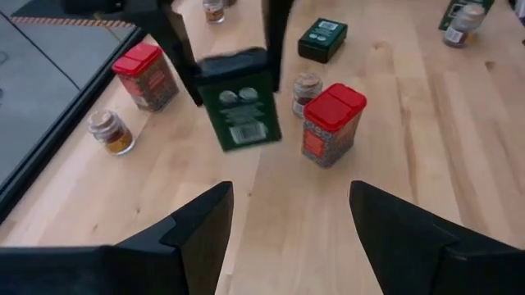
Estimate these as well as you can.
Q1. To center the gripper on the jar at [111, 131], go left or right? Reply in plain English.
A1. Going by the photo, left.

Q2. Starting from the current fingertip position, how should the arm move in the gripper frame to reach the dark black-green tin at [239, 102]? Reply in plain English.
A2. 30 mm to the left, 19 mm up and 114 mm forward to get there.

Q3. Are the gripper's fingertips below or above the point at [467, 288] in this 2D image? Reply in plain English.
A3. The gripper's fingertips appear above the point at [467, 288] in the 2D image.

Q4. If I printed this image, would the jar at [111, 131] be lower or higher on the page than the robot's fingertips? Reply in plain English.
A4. The jar at [111, 131] is higher in the image.

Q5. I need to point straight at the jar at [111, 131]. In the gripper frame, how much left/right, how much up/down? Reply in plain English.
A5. The alignment correction needed for the jar at [111, 131] in the gripper's own frame is 213 mm to the left and 40 mm down.

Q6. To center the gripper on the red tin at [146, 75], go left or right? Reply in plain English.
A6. Looks like left.

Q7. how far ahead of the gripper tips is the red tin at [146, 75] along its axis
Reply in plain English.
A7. It's 288 mm.

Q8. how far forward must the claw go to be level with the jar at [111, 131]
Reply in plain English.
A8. Close to 237 mm.

